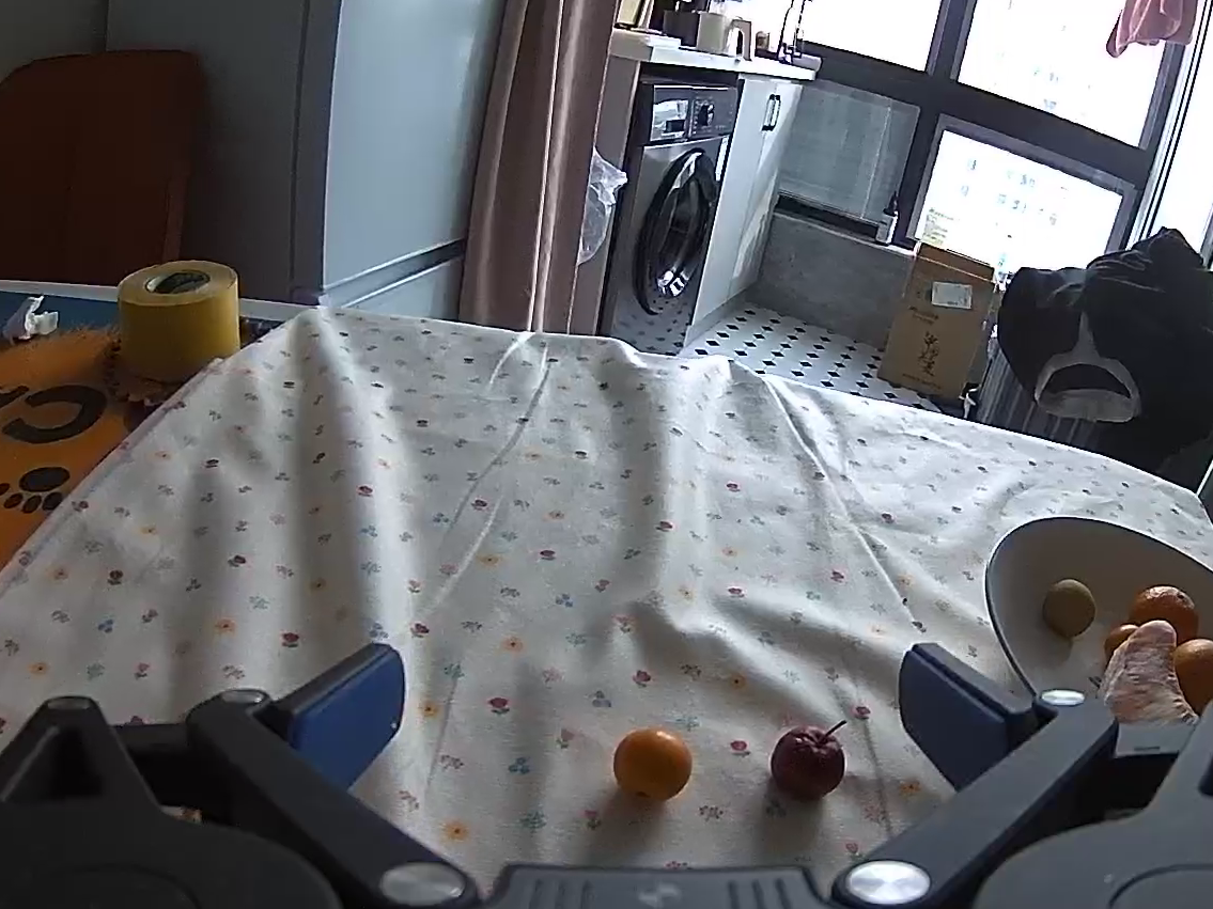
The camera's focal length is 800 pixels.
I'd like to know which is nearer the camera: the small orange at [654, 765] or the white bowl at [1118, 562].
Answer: the small orange
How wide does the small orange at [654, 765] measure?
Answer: 25 mm
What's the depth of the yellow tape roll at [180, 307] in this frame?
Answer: 390 mm
